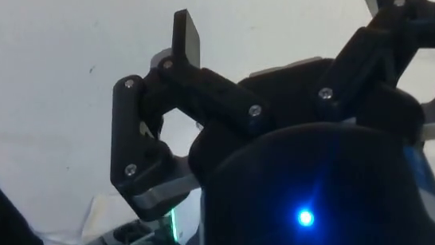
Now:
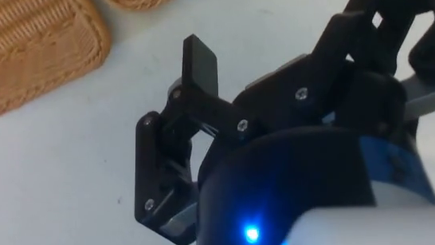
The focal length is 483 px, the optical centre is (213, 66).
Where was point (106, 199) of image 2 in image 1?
[81, 63]
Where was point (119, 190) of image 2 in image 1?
[98, 57]
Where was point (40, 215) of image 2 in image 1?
[5, 65]
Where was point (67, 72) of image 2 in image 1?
out of view
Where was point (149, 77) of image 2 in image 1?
out of view
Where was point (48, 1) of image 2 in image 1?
out of view
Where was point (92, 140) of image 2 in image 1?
out of view
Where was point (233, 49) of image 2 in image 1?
out of view
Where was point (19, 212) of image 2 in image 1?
out of view
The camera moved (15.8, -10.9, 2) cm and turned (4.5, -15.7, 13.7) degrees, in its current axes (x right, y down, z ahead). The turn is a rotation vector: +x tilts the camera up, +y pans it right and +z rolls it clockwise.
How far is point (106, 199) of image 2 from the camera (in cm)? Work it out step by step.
In image 1: (81, 63)
Lens distortion: small
Without the rotation = (81, 63) rotated by (-4.5, 15.7, -13.7) degrees = (222, 115)
Disparity in x = 222 - 106 = 116 px
Pixels from centre = 222 - 213 = 9 px
Depth = (focal length · move right - pixels from centre · move ahead) / disparity = (483 · 15.8 - 9 · 2) / 116 = (7631.4 - 18) / 116 = 7613.4 / 116 = 65.6 cm
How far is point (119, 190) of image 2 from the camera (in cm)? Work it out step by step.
In image 1: (98, 57)
Lens distortion: small
Without the rotation = (98, 57) rotated by (-4.5, 15.7, -13.7) degrees = (237, 106)
Disparity in x = 237 - 119 = 118 px
Pixels from centre = 237 - 213 = 24 px
Depth = (focal length · move right - pixels from centre · move ahead) / disparity = (483 · 15.8 - 24 · 2) / 118 = (7631.4 - 48) / 118 = 7583.4 / 118 = 64.3 cm
